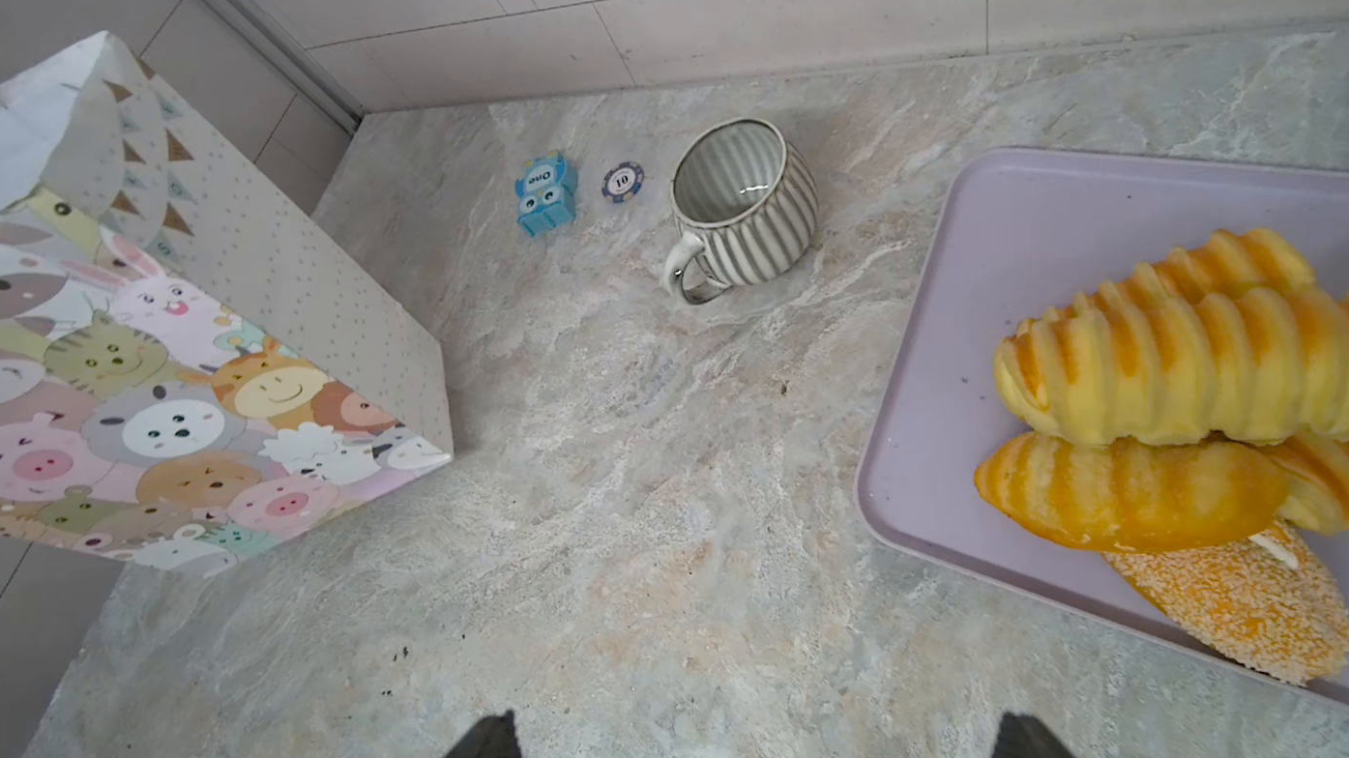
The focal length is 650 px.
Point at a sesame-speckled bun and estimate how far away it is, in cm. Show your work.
Position in the image: (1242, 601)
Edge pixels: (1201, 641), (1289, 528)
Size in pixels = √((1289 − 1201)² + (641 − 528)²) = 143 px
Actual size ≈ 6.0 cm
Distance = focal length × actual size ÷ size in pixels = 650 × 6.0 ÷ 143 = 27.3 cm
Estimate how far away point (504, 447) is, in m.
0.51
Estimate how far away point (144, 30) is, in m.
0.62
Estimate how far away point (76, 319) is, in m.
0.31
